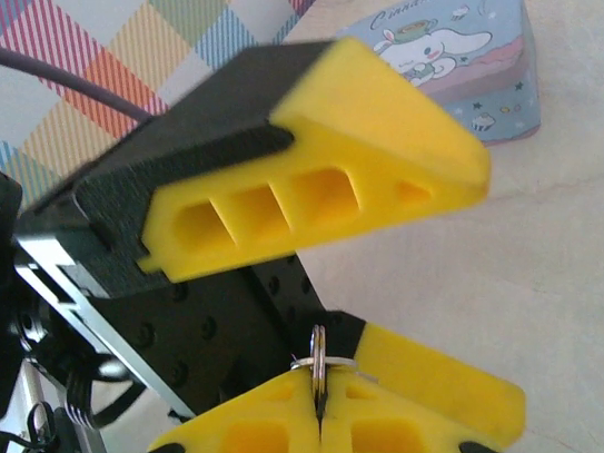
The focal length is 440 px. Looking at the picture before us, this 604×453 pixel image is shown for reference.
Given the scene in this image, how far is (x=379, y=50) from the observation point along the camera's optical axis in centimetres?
37.1

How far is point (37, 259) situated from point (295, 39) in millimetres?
623

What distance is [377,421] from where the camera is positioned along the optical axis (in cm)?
7.1

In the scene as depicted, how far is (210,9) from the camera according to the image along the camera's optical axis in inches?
25.62

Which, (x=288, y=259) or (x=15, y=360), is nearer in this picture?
(x=288, y=259)

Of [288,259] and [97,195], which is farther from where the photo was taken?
[288,259]

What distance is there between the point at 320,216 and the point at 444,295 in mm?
254

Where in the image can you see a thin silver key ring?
(318, 362)

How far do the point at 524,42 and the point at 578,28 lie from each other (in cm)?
11.8

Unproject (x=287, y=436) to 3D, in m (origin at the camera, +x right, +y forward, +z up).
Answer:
(-0.002, 0.069, -0.033)

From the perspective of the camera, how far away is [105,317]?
3.75 inches

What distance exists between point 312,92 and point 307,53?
0.019m

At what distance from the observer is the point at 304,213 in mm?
75

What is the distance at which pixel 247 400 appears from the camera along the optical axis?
0.078 m

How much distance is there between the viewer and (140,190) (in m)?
0.073

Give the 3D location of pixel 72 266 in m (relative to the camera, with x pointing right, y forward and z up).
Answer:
(-0.045, 0.086, -0.008)

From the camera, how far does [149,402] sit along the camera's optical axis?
16.67 inches

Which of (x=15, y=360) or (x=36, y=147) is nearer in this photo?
(x=15, y=360)
